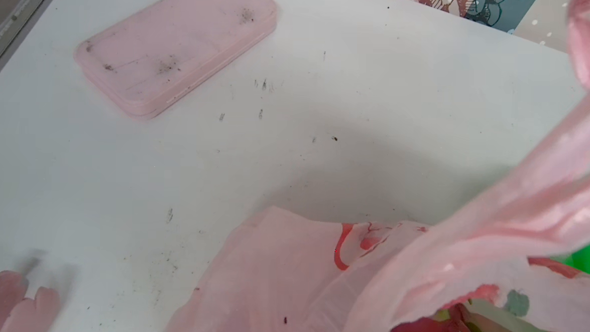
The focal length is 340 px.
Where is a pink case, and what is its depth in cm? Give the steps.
Position in the image: (168, 47)
Endpoints: (156, 3), (206, 78)
Apparent span = √((206 - 156)² + (78 - 3)²) = 90 px
True span ≈ 9.2 cm
Depth = focal length × true span / apparent span = 340 × 9.2 / 90 = 34.8 cm
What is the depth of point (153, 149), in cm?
32.5
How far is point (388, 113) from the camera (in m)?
0.415
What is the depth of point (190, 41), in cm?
34.9
